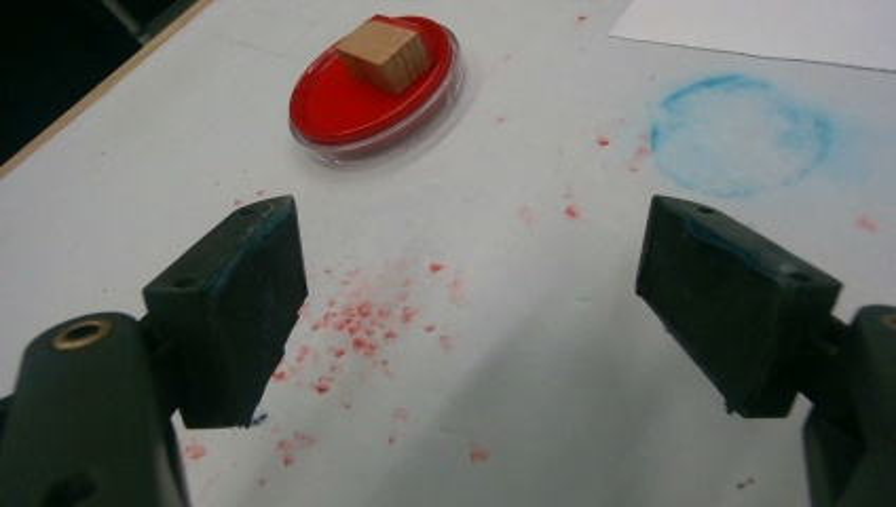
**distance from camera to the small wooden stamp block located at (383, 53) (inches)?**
About 6.7 inches from the camera.

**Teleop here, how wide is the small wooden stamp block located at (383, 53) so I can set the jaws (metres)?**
roughly 0.029 metres

